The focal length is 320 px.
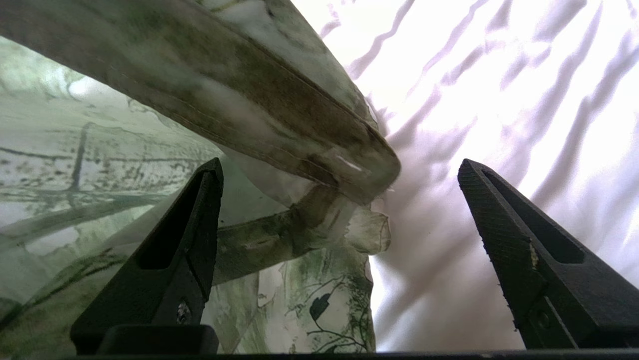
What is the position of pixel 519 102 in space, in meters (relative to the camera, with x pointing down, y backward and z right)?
(-0.064, -0.257, 0.162)

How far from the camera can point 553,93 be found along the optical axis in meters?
0.249

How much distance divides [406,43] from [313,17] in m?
0.107

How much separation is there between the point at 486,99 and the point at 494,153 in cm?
4.7

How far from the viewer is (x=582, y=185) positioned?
0.232 m

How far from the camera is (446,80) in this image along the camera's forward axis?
0.284 m

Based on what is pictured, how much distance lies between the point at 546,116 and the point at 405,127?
0.109 m

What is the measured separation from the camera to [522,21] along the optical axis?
265 mm

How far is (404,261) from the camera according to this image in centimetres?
28.3

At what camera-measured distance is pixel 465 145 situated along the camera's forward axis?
0.269 meters

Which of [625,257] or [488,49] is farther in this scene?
[488,49]

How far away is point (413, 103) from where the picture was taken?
0.292m

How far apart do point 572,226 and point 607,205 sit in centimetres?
2.6

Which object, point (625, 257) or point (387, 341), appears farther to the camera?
point (387, 341)

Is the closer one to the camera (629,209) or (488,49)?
(629,209)

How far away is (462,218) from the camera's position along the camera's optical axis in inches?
10.11

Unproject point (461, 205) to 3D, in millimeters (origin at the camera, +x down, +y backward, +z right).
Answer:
(19, -261, 116)

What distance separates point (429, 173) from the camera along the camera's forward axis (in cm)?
27.8

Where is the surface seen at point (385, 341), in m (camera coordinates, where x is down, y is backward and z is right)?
(0.139, -0.277, 0.057)

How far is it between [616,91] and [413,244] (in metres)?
0.190

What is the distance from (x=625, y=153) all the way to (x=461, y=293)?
154mm
